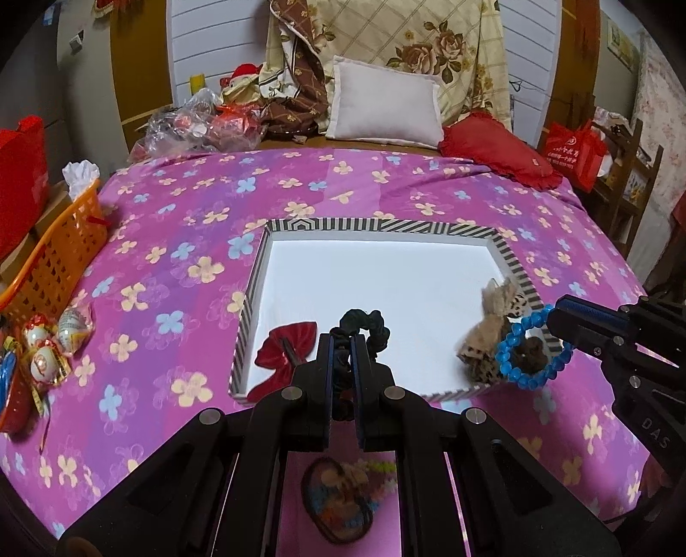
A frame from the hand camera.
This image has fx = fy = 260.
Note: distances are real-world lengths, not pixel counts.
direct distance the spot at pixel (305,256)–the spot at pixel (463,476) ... 30.0 cm
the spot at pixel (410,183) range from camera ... 45.4 cm
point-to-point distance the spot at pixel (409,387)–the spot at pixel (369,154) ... 53.3 cm
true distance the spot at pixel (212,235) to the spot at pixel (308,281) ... 17.9 cm
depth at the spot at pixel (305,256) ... 32.9 cm
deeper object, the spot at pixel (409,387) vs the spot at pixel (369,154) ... the spot at pixel (369,154)
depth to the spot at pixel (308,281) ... 30.2 cm
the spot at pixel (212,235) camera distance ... 36.1 cm
